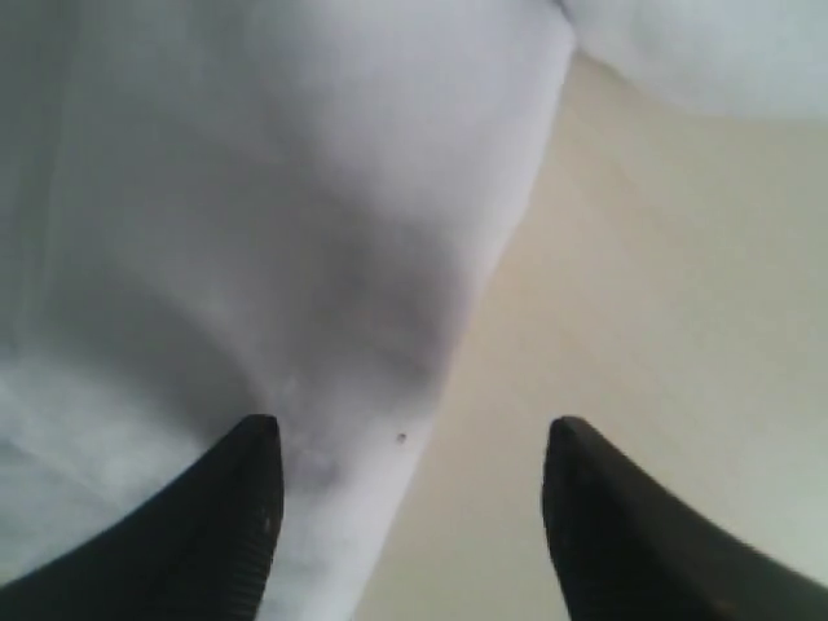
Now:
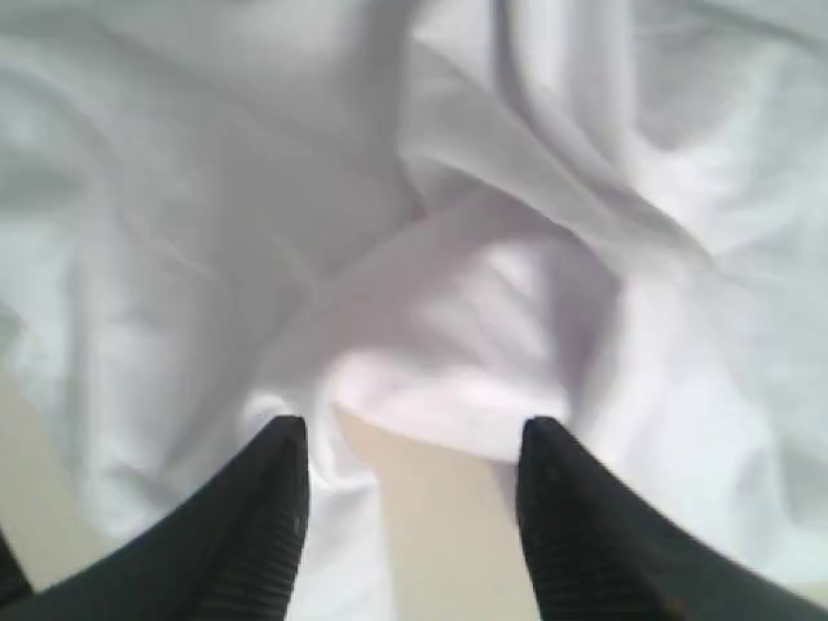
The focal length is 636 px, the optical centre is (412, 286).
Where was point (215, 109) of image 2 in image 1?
out of view
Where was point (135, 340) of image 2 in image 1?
out of view
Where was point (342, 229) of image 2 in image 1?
out of view
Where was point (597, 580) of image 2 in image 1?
on the gripper
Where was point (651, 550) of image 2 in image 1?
on the gripper
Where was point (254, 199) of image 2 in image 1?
out of view
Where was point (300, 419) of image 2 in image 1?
on the gripper
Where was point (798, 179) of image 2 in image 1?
out of view
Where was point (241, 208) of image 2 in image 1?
out of view
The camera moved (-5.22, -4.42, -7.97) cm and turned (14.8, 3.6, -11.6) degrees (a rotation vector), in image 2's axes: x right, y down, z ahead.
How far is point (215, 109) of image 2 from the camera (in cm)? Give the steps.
Match in image 1: out of view, so can't triangulate
Estimated depth ≈ 24.7 cm
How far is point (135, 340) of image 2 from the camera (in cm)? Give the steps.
Match in image 1: out of view, so can't triangulate
Estimated depth ≈ 23.4 cm
